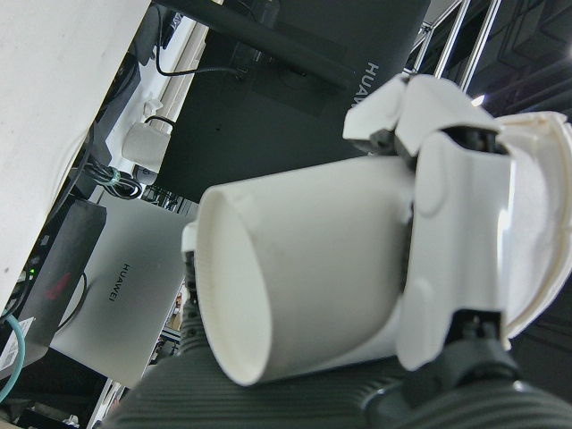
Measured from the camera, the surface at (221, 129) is 68.5 cm away.
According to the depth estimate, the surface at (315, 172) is 10.1 cm from the camera.
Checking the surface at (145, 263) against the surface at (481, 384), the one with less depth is the surface at (481, 384).
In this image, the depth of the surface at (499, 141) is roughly 8.5 cm.
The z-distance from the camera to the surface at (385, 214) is 9.4 cm.
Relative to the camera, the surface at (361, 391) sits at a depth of 9.2 cm.
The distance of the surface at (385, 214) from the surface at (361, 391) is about 4.0 cm.
